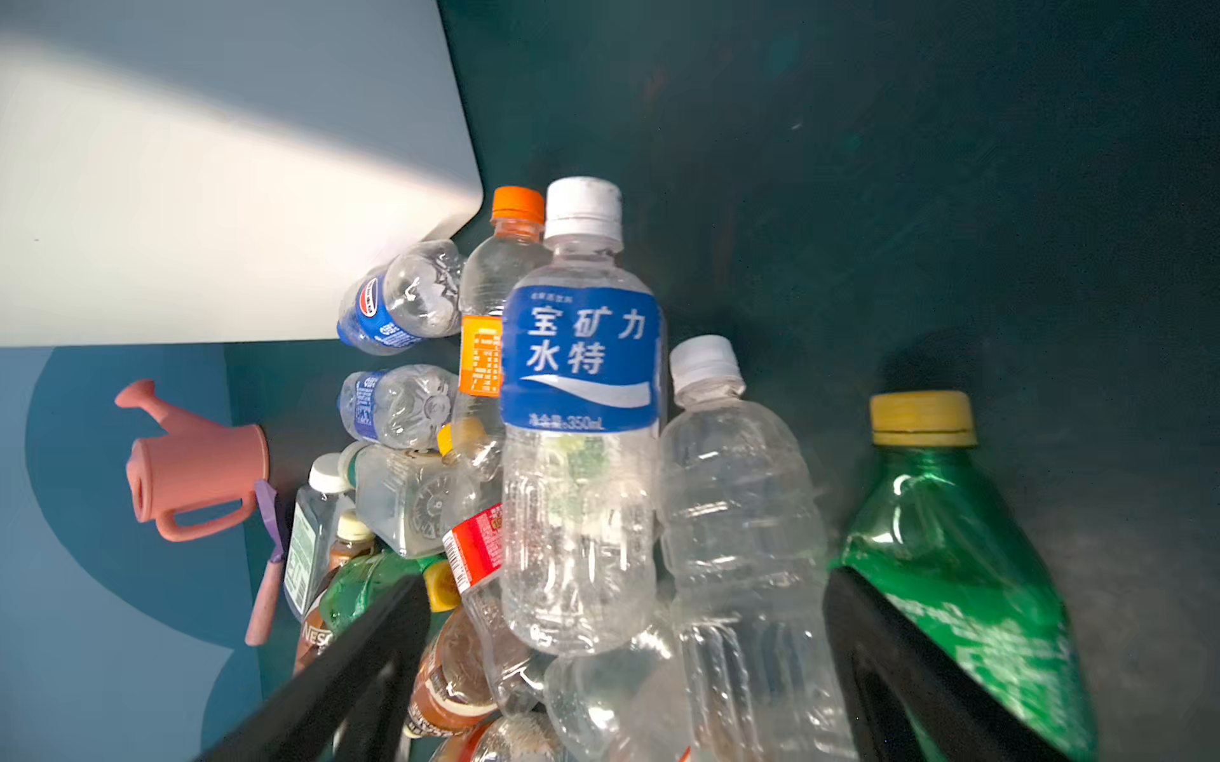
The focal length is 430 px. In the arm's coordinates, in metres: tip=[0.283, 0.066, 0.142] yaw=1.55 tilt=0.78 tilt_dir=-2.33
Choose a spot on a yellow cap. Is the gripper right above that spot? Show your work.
Yellow cap: pixel (924, 421)
Where the gripper would land: (722, 508)
Offset right in the picture ~ 0.058 m
Offset up in the picture ~ 0.030 m
Picture right, in the arm's axes = (cos(yaw), sin(yaw)) = (cos(1.55), sin(1.55)) = (0.021, 1.000)
Picture up, in the arm's axes = (-sin(yaw), cos(yaw)) = (-1.000, 0.021)
Move = offset right * picture right + offset up * picture up = 0.058 * (0.021, 1.000) + 0.030 * (-1.000, 0.021) = (-0.029, 0.059) m
Goal = tip + move = (0.283, 0.066) + (-0.029, 0.059) = (0.254, 0.125) m
Distance to move = sqrt((-0.029)**2 + 0.059**2) = 0.066 m
Lined up (within 0.02 m)? 0.066 >= 0.02, so no
